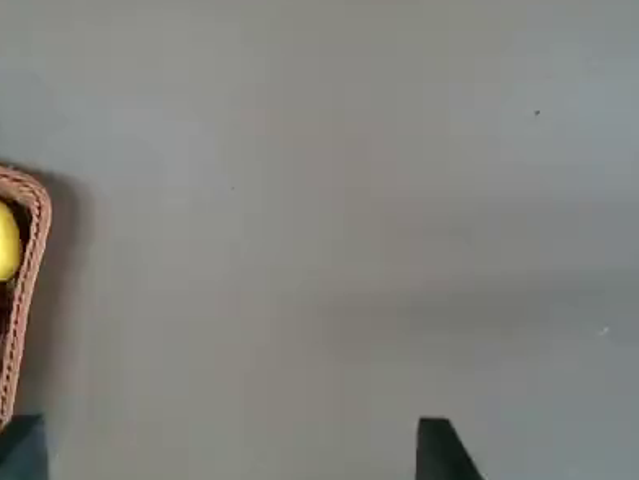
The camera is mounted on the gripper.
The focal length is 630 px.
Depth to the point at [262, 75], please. 60.5 cm
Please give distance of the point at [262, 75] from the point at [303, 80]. 4.0 cm
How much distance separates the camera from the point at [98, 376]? 62.1 cm
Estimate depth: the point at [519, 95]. 62.3 cm
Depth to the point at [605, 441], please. 66.2 cm
